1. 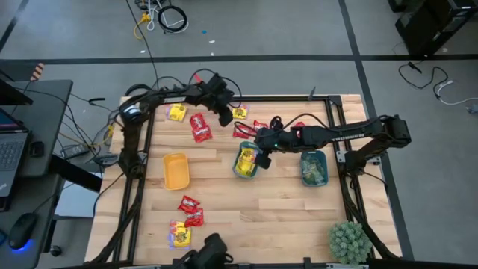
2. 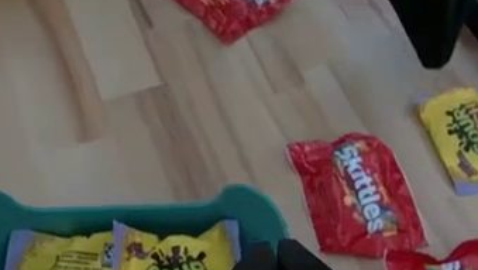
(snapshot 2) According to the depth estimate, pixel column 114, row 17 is 13.4 inches from the camera.
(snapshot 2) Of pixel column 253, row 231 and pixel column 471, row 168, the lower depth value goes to pixel column 253, row 231.
